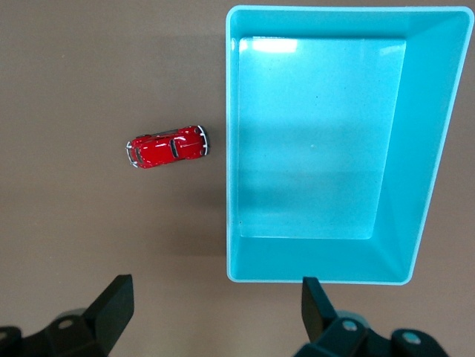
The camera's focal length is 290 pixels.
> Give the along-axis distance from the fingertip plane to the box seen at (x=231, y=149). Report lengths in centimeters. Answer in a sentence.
Only counting the approach direction, the box seen at (x=231, y=149) is forward of the fingertip plane by 17.7 cm.
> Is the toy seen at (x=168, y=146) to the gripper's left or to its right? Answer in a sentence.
In this image, the toy seen at (x=168, y=146) sits on the gripper's left.
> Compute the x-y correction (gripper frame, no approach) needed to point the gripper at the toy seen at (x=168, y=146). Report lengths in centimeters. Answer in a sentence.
Aligning the claw with the toy seen at (x=168, y=146) in the gripper frame takes 8.1 cm to the left and 7.8 cm up.
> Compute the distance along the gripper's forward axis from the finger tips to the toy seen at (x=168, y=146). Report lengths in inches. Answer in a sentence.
Counting only the direction the gripper points, the toy seen at (x=168, y=146) is ahead of the jaw tips by 9.0 in.
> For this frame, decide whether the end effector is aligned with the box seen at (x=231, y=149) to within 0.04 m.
No
